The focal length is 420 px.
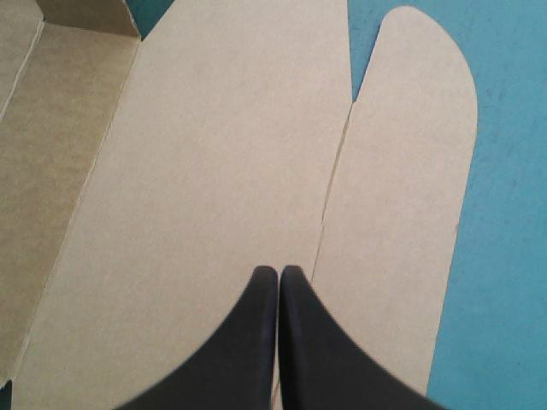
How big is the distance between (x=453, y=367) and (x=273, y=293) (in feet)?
0.864

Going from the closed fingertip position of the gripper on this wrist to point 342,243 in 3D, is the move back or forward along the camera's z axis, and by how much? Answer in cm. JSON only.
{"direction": "forward", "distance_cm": 20.3}

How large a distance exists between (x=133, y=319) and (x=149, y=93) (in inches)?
7.11

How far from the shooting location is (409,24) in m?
0.363

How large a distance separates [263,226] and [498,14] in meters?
0.271

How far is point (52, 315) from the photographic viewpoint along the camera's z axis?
1.040 feet

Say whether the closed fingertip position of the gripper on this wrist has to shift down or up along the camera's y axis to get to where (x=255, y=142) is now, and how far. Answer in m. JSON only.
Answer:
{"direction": "up", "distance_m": 0.067}

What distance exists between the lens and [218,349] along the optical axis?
0.077 meters

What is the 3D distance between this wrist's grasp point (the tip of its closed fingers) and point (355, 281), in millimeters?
210

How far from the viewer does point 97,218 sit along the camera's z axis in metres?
0.333

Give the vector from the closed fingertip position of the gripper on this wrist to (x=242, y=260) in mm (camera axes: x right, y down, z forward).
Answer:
(-24, 26, 201)

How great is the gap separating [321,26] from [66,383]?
34.4cm

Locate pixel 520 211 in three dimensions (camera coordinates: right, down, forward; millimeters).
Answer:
(191, 20, 328)

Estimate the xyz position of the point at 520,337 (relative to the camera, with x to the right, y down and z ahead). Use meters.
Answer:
(0.180, 0.111, 0.309)

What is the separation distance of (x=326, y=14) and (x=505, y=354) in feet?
0.990

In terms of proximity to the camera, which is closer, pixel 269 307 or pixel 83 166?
pixel 269 307

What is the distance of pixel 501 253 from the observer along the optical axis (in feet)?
1.056

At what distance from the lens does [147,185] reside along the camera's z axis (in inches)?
13.29

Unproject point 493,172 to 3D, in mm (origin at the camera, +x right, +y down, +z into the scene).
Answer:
(174, -9, 335)

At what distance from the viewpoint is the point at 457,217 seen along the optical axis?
1.076 feet

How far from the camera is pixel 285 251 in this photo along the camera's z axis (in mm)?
325

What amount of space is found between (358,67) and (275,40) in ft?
0.244

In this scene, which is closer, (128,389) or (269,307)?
(269,307)

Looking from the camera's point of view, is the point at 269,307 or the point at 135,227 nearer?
the point at 269,307

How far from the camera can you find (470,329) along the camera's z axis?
310mm
